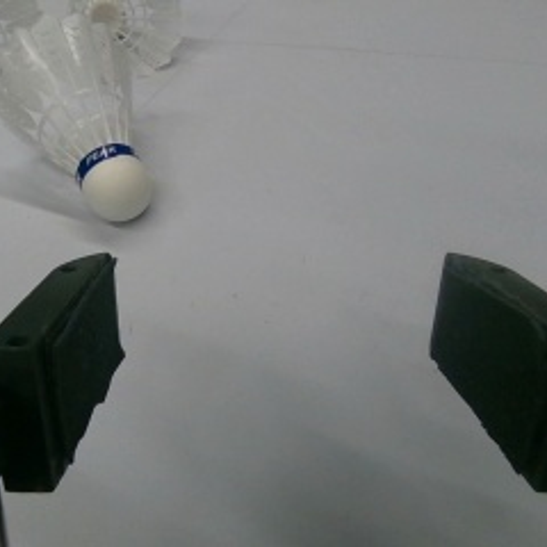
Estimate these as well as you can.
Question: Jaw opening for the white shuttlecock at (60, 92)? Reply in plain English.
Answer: To grasp the white shuttlecock at (60, 92), the gripper must open about 6.9 cm.

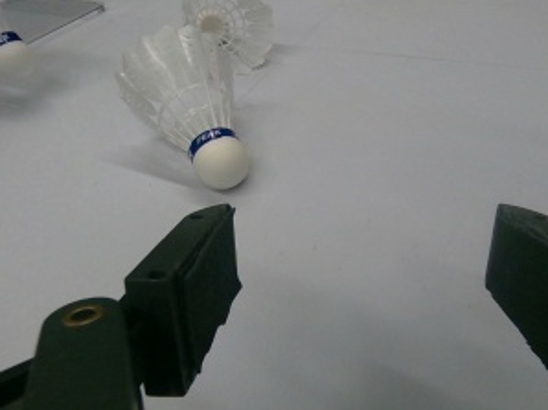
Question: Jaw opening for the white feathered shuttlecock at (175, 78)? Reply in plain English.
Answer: To grasp the white feathered shuttlecock at (175, 78), the gripper must open about 5.0 cm.

